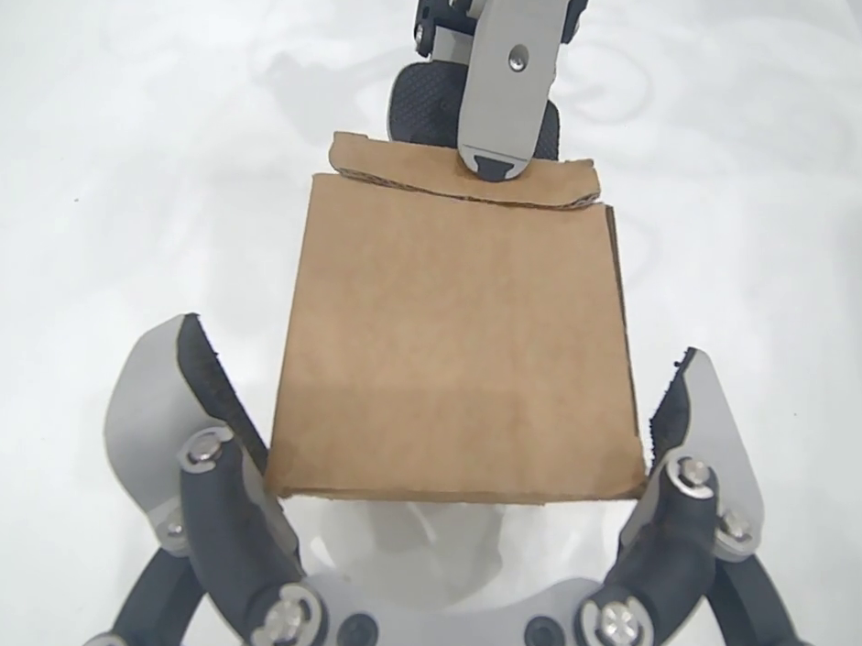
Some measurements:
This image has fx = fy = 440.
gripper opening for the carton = 7.9 centimetres
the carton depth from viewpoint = 9.7 centimetres
